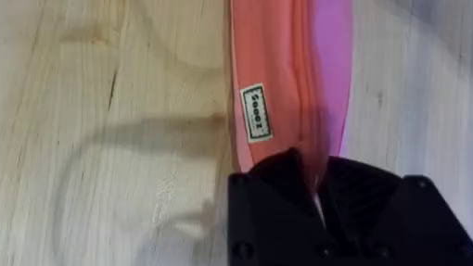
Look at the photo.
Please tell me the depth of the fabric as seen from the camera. That's 7.6 in.
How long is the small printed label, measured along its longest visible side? Roughly 1.4 in.
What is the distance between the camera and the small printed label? Around 8.6 in.
